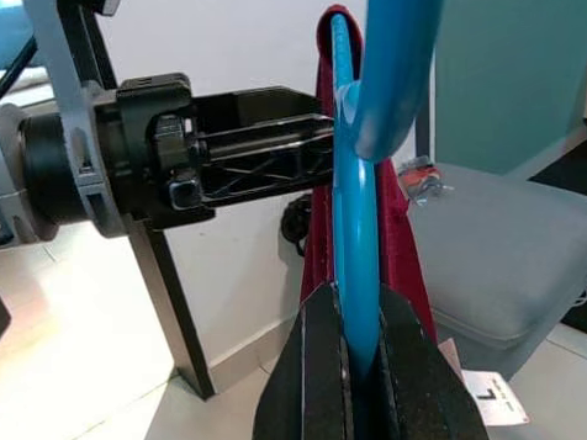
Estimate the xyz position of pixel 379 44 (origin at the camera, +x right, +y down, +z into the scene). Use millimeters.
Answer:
(10, -20, 57)

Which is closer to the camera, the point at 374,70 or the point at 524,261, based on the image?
the point at 374,70

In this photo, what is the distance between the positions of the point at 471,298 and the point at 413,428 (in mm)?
876

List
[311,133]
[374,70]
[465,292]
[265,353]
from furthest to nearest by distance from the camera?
[265,353], [465,292], [311,133], [374,70]

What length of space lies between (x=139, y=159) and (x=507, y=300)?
82.7 centimetres

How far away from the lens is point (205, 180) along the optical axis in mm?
186

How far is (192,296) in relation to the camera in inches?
42.15

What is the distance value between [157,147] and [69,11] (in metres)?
0.053

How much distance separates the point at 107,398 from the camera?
121.5 centimetres

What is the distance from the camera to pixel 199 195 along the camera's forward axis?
184mm

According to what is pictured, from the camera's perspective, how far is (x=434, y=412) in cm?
6.6

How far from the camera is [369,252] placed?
79 millimetres

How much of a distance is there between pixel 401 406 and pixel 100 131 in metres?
0.150

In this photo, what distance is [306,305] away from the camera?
0.284 feet

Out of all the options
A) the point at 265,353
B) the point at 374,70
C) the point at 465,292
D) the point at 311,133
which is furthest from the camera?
the point at 265,353

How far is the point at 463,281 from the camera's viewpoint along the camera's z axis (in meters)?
0.903

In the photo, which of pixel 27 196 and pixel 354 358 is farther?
pixel 27 196

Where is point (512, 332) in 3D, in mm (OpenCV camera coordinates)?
(379, 194, 839)

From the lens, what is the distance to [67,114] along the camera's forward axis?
172 mm

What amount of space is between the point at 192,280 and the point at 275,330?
27.4 cm

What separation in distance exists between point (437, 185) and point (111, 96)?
102.5cm

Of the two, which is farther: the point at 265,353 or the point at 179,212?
the point at 265,353

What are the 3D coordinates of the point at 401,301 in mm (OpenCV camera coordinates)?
(19, 14, 87)
